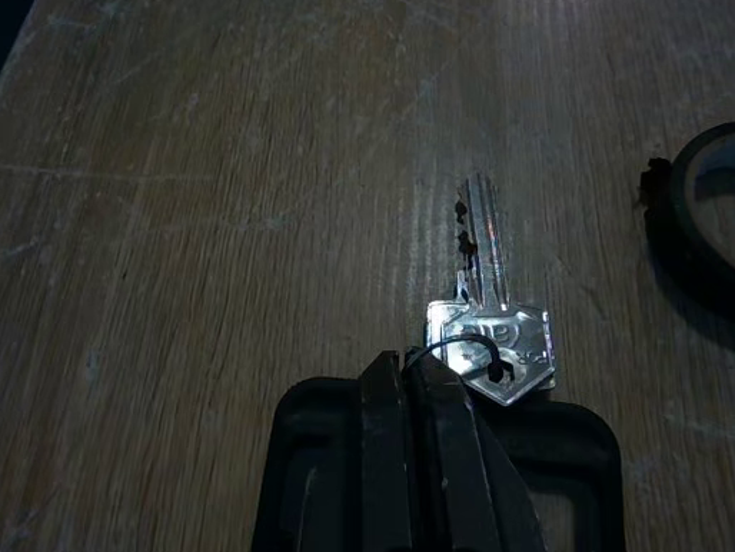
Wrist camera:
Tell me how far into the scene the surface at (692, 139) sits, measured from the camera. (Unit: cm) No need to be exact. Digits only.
13
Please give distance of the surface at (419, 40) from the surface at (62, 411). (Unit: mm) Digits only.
129
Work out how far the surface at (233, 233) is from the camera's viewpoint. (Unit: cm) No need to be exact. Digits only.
14
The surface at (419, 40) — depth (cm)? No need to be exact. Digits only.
16
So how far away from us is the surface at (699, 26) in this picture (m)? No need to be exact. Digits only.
0.16
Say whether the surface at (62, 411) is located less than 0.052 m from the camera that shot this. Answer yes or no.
no
